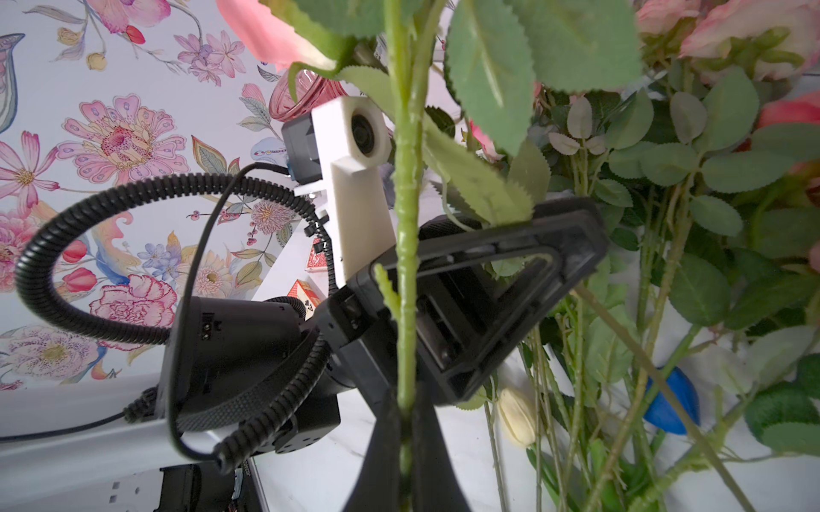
> How broad is the white bud at pixel [516, 409] (centimeters)? Number only.
2.9
